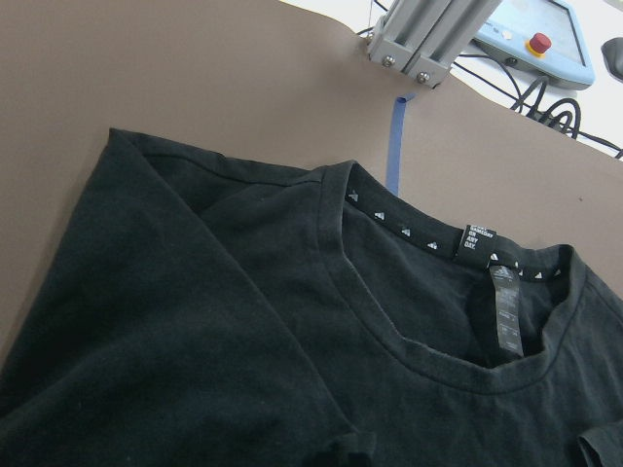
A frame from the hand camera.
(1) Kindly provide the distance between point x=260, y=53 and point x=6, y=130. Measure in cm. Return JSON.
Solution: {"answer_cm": 17.5}
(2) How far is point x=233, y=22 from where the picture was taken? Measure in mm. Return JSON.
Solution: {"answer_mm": 336}
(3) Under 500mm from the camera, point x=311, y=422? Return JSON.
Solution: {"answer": true}
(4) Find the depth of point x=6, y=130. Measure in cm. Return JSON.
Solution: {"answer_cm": 23.2}
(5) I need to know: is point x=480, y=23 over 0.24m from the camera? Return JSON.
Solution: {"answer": true}
